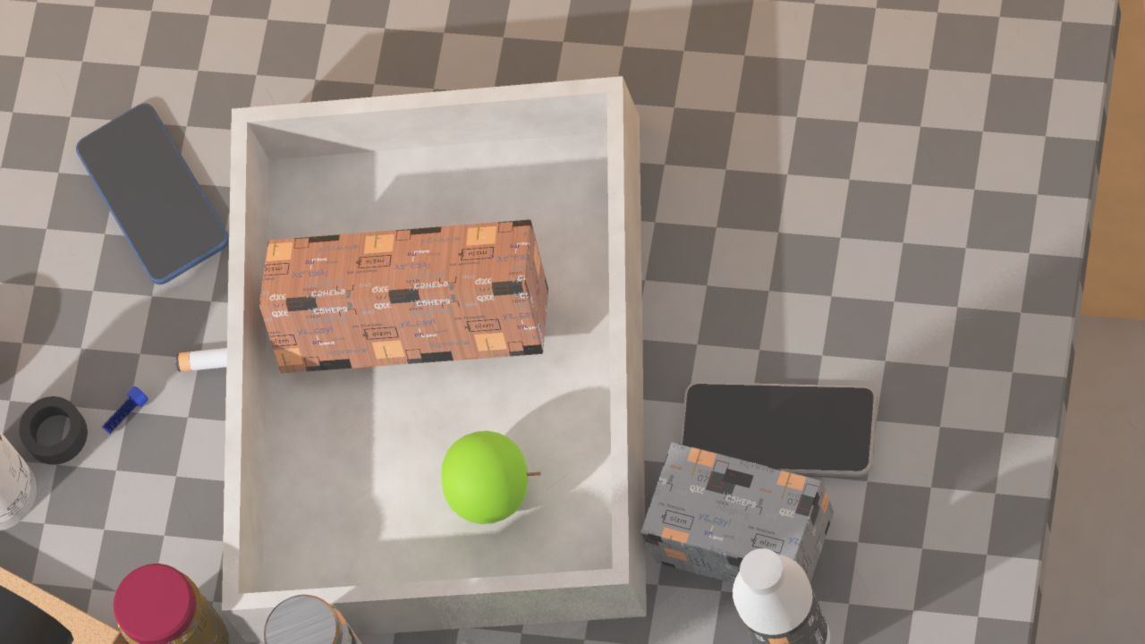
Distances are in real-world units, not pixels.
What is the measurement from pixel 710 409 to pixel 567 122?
0.255 metres

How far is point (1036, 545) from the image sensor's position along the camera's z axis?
3.629 m

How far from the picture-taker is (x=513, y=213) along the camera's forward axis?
379.8cm

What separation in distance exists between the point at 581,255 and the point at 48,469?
1.426 feet

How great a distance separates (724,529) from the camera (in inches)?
141.83

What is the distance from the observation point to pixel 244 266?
12.281ft

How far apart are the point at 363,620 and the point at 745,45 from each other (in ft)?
1.761

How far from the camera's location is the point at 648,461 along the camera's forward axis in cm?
370.7

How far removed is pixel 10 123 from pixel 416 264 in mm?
397

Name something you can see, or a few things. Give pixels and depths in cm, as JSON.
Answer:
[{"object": "bottle", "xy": [777, 601], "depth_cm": 350.8}]

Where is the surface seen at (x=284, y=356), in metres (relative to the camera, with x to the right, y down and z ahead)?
(-0.215, 0.026, 3.743)

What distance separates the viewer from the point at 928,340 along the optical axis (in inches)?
145.77

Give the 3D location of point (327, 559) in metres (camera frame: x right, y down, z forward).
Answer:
(-0.182, 0.176, 3.721)

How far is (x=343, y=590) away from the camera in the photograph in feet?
11.915

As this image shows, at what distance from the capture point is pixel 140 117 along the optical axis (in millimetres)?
3880

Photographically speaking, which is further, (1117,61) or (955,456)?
(1117,61)
